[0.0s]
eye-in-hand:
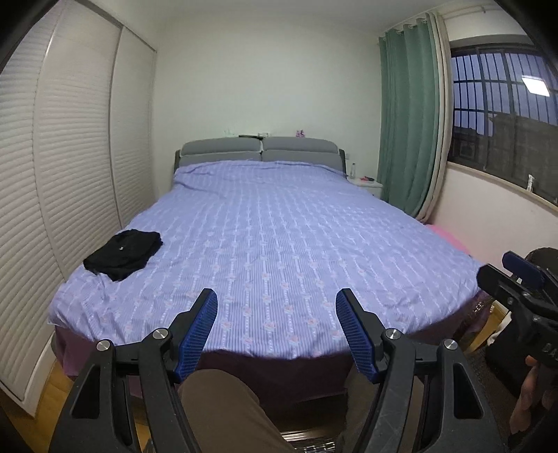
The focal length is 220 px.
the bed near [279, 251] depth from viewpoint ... 0.74 meters
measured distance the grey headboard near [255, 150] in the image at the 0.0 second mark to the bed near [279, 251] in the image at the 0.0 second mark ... 1.70 meters
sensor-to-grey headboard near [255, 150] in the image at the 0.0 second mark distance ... 2.13 meters
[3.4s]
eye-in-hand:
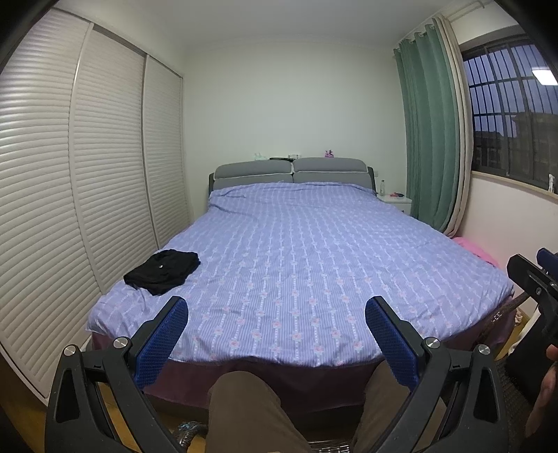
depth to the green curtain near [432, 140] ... 1.62 meters
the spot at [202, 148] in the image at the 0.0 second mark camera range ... 2.06 meters
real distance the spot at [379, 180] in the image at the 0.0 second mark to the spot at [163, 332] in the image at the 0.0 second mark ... 2.90 meters
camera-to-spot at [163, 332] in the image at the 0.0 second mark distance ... 0.08 meters
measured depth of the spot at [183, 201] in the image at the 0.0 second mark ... 1.20 meters
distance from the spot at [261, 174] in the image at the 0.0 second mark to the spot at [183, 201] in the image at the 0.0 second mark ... 0.81 meters
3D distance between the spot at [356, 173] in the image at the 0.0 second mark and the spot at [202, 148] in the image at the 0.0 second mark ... 1.91 meters
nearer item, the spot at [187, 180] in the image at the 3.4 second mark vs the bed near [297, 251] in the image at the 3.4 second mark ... the bed near [297, 251] in the image at the 3.4 second mark
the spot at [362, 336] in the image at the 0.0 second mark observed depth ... 0.08 meters
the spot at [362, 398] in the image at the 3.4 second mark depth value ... 0.47 meters
